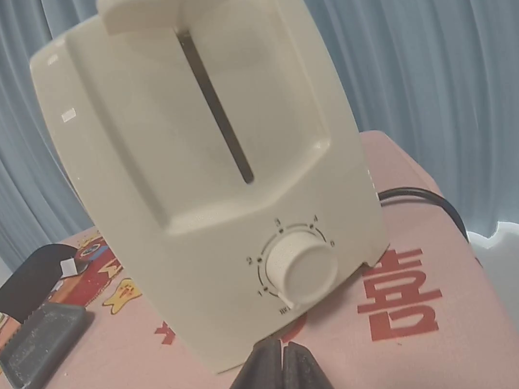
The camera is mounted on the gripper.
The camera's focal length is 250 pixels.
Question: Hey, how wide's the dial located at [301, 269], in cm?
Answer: 2.8 cm

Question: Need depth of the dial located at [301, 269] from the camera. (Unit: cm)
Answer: It's roughly 10.0 cm from the lens.

